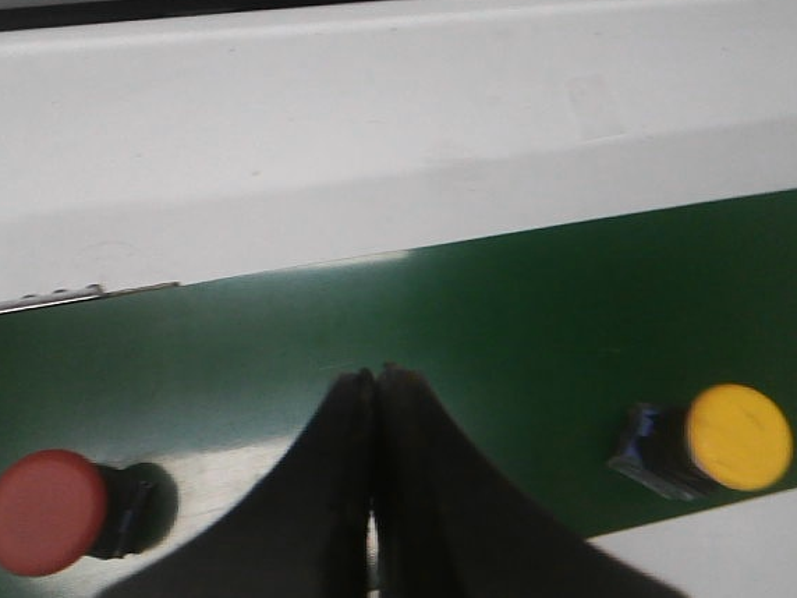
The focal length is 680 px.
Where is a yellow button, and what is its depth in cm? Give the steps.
Position in the image: (739, 434)
Edge pixels: (686, 437), (792, 437)
Apparent span = 792 − 686 = 106 px
Actual span ≈ 3.8 cm
Depth = focal length × actual span / apparent span = 680 × 3.8 / 106 = 24.4 cm
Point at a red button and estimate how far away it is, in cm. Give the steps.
Position in the image: (45, 506)
Edge pixels: (5, 472), (85, 552)
Apparent span = √((85 − 5)² + (552 − 472)²) = 113 px
Actual span ≈ 4.0 cm
Depth = focal length × actual span / apparent span = 680 × 4.0 / 113 = 24.1 cm
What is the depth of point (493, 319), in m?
0.330
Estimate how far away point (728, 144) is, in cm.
45.7
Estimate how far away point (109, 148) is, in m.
0.413
